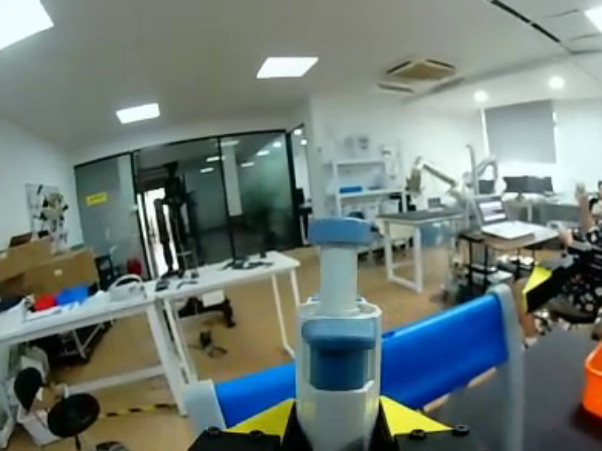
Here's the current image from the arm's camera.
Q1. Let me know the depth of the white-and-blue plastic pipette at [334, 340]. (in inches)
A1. 3.2 in

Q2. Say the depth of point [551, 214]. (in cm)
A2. 396.3 cm

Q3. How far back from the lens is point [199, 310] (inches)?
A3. 117.7 in

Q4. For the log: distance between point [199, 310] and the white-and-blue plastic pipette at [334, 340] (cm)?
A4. 316.9 cm

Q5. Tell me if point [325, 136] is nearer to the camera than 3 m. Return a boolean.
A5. false

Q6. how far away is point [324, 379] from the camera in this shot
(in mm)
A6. 83 mm

